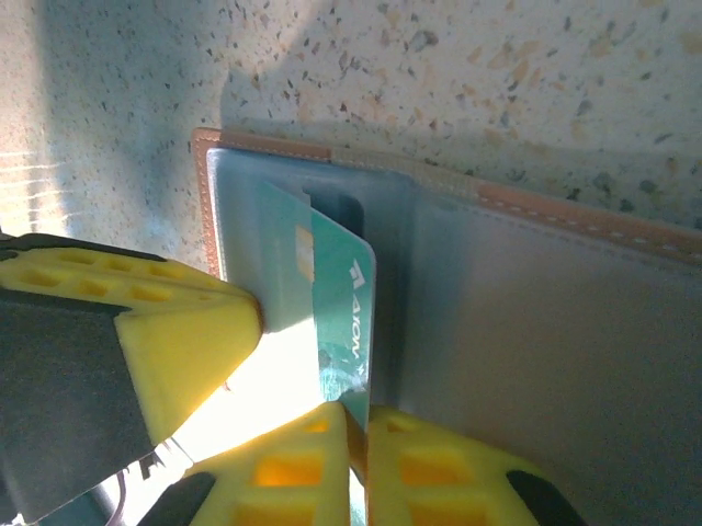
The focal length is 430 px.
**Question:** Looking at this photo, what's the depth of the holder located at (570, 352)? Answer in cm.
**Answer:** 7.4

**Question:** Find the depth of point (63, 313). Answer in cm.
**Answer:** 8.9

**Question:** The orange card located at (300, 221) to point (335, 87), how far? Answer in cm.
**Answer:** can't see any orange card

